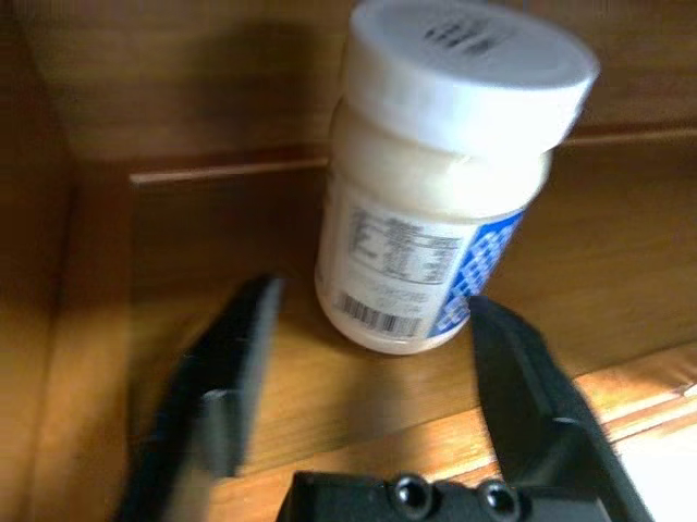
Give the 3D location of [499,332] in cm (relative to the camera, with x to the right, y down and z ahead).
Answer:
(3.4, 1.6, 9.7)

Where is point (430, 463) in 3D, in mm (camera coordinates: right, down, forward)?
(22, 54, 116)

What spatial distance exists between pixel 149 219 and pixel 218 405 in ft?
0.407

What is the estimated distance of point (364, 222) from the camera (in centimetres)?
10.9

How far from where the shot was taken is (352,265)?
0.121m

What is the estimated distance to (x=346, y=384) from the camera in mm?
134

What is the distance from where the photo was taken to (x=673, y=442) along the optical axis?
133 millimetres

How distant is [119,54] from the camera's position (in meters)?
0.154

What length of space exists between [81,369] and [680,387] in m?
0.197

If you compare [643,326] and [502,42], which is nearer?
[502,42]

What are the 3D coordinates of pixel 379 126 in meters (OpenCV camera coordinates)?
(0.007, -0.030, 0.094)

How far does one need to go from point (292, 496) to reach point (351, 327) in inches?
2.96

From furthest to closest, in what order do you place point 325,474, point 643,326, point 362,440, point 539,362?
point 643,326 → point 362,440 → point 539,362 → point 325,474

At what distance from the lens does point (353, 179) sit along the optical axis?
10.5 cm

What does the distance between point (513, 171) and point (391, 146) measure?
0.092 feet

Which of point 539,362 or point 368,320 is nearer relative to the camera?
point 539,362

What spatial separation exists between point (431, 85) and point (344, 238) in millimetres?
48

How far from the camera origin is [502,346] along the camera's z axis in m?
0.095

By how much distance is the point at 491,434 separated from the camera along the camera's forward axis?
99mm

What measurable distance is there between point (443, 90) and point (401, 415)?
0.304 ft

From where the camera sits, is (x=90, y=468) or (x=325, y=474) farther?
(x=90, y=468)

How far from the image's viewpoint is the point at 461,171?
9.3 centimetres

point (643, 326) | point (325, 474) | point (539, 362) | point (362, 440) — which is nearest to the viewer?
point (325, 474)
